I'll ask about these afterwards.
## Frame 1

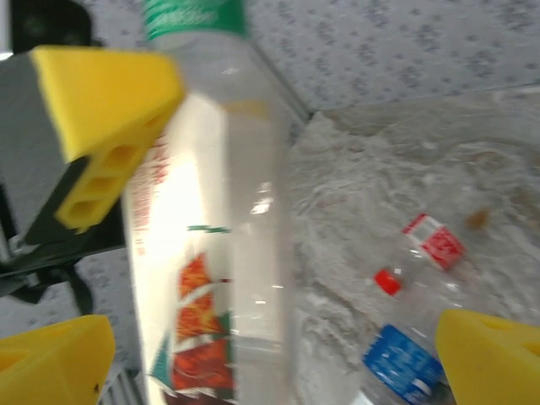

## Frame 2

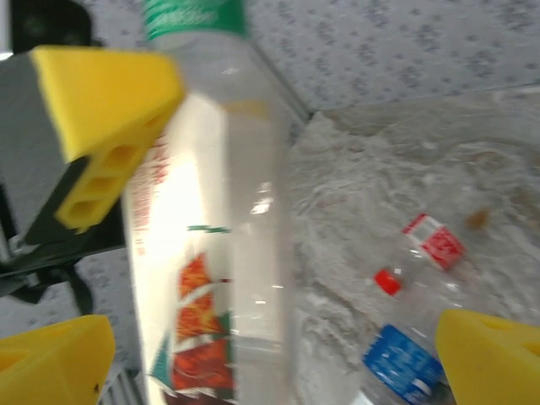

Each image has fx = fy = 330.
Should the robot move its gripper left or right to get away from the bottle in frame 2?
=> Left
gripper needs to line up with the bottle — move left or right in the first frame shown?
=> Right
